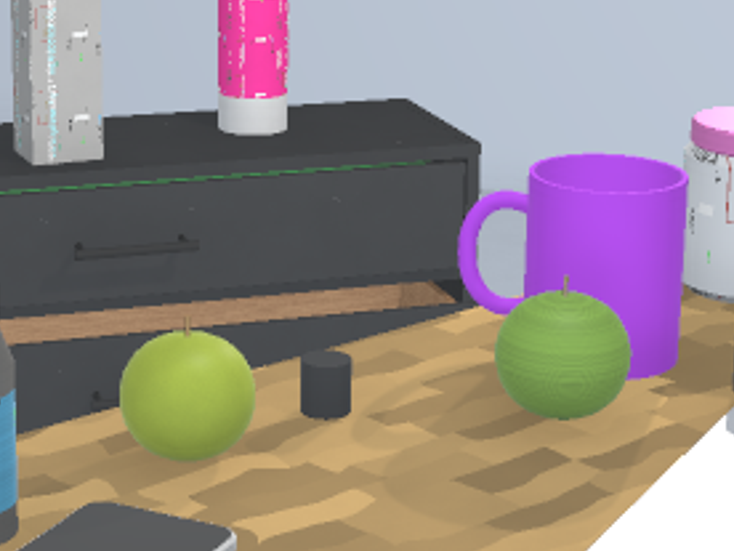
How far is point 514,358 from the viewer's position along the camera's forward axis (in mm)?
1054

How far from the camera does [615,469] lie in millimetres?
1017

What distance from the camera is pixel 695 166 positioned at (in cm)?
125.3

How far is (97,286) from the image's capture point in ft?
7.105

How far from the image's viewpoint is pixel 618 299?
1120 mm
